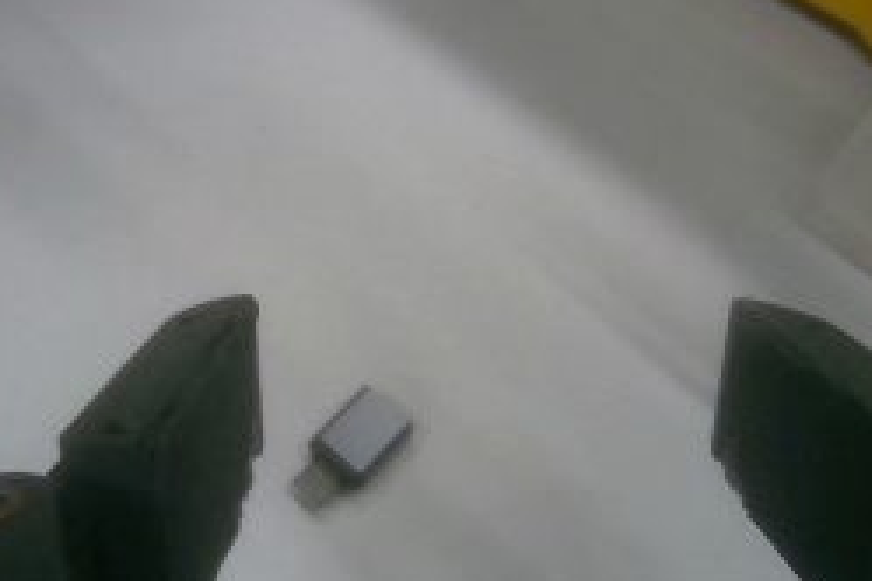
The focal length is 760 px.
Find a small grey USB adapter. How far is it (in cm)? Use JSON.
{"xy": [358, 439], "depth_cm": 16.5}
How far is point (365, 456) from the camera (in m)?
0.163
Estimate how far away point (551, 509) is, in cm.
16.4
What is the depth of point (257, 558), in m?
0.158
